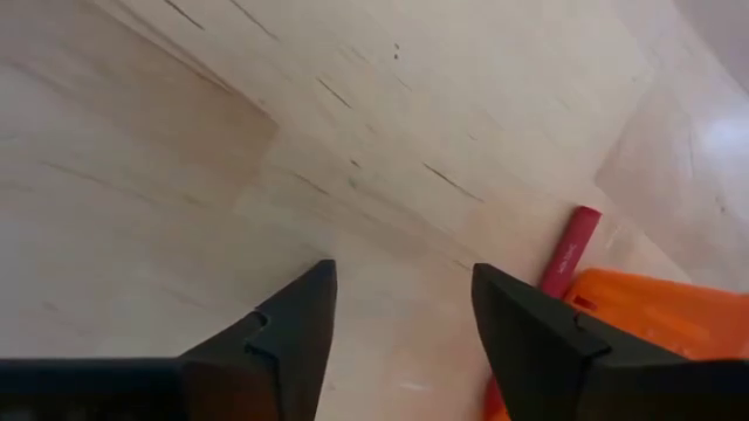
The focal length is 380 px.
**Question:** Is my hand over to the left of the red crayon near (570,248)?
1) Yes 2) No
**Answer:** 1

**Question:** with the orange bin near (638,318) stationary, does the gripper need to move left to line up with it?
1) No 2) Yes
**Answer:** 1

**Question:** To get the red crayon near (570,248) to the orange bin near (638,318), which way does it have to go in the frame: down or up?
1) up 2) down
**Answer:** 2

